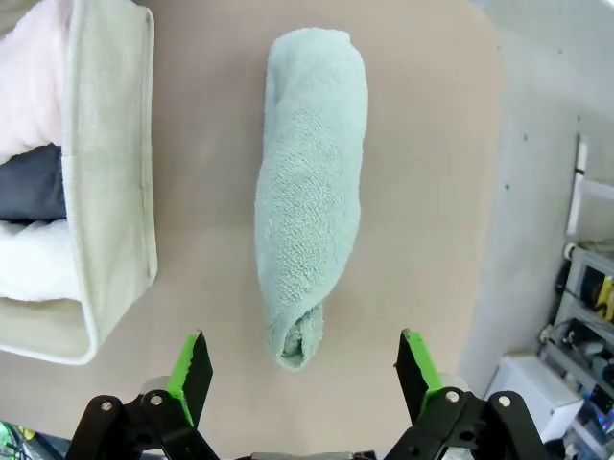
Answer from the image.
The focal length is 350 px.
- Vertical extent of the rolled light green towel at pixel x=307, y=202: 19.8 cm
